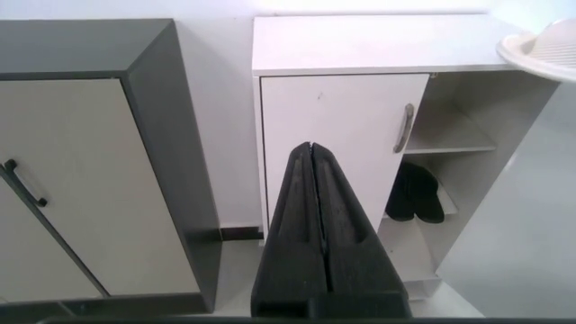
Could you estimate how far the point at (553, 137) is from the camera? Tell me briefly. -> Depth: 46.9 centimeters.
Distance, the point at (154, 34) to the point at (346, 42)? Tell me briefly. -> Around 31.3 centimeters.
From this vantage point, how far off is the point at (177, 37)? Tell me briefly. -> The depth is 60.2 centimeters.
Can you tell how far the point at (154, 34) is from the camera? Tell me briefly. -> Roughly 49.2 centimeters.
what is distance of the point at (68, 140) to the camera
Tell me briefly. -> Roughly 43.7 centimeters from the viewpoint.
